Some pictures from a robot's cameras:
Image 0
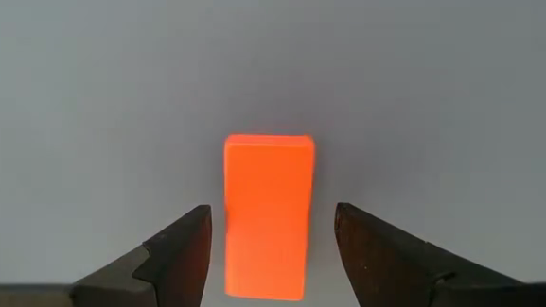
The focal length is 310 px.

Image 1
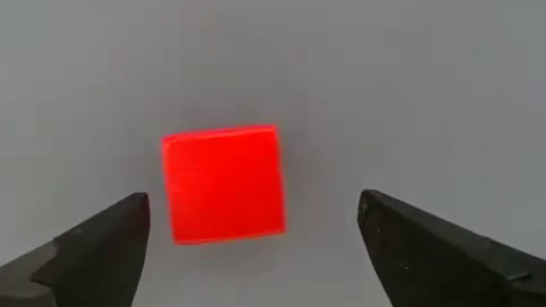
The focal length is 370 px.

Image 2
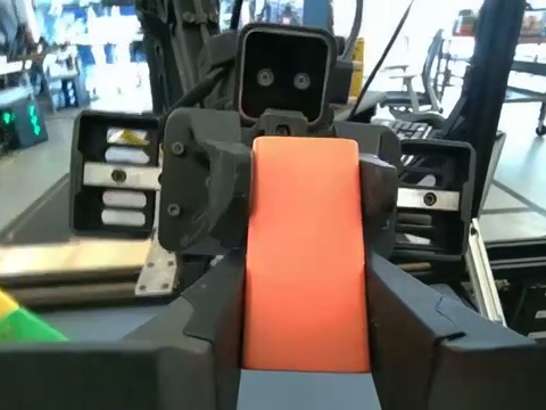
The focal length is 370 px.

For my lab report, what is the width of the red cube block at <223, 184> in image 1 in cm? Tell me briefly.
Best guess: 3.1 centimetres.
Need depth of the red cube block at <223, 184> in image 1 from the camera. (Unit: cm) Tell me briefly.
Approximately 10.1 centimetres.
